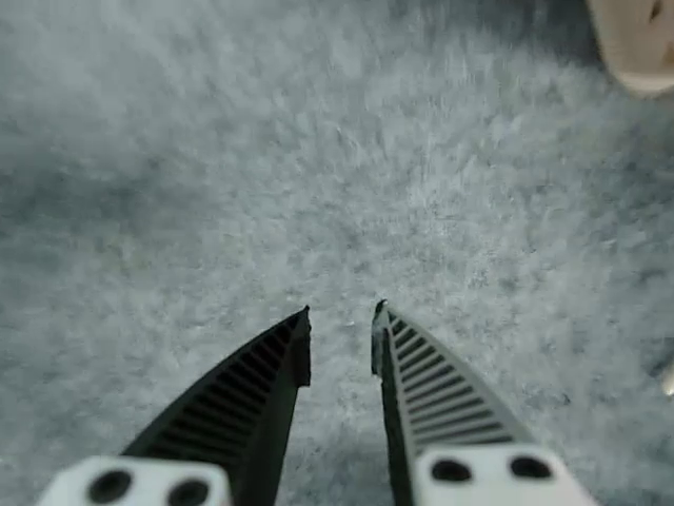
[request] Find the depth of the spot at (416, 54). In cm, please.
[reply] approximately 18.4 cm
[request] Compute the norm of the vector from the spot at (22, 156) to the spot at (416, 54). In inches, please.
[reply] approximately 6.8 in
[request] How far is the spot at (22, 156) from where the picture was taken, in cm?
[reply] approximately 20.7 cm
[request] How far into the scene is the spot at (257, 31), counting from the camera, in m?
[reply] approximately 0.187 m
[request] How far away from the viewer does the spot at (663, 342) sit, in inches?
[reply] approximately 8.1 in
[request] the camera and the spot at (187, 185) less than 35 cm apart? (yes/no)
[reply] yes
